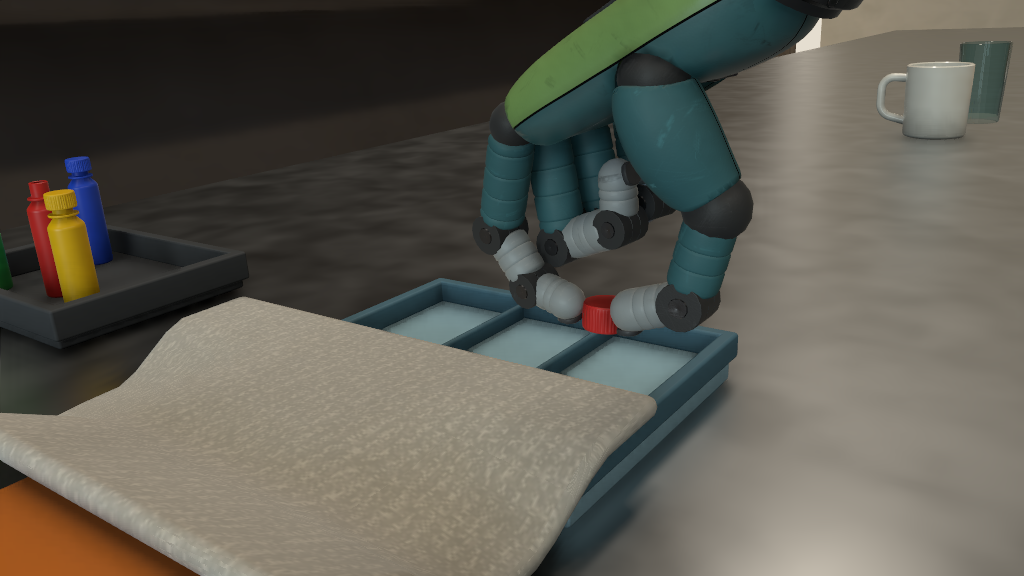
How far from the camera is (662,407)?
372 mm

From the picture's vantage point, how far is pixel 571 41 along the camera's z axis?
26.8cm

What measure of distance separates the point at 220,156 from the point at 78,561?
212.1 centimetres

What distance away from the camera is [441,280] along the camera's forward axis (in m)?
0.548

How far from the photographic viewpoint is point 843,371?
447 millimetres

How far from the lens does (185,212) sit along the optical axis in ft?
2.973

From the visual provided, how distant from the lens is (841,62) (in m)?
2.311

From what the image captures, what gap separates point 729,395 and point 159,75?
6.459 feet

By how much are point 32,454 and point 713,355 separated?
29.3cm

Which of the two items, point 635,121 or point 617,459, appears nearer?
point 635,121

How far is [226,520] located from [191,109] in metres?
2.084

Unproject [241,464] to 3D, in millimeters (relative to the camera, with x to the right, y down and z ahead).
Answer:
(-102, 66, 316)

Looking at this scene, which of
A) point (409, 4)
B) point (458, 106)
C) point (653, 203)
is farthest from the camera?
point (458, 106)

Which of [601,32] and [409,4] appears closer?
[601,32]

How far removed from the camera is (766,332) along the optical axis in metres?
0.504

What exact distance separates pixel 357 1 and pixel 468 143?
1459 mm

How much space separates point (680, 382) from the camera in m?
0.386

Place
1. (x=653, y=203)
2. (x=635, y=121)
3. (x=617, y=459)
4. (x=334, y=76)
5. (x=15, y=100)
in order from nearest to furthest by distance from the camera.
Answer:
(x=635, y=121)
(x=653, y=203)
(x=617, y=459)
(x=15, y=100)
(x=334, y=76)

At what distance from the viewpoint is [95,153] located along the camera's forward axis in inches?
76.53

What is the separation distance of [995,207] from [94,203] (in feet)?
2.537

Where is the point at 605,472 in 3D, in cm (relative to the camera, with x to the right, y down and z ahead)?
(3.7, 7.4, 33.6)

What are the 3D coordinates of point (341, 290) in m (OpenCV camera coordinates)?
(-0.127, 0.002, 0.622)
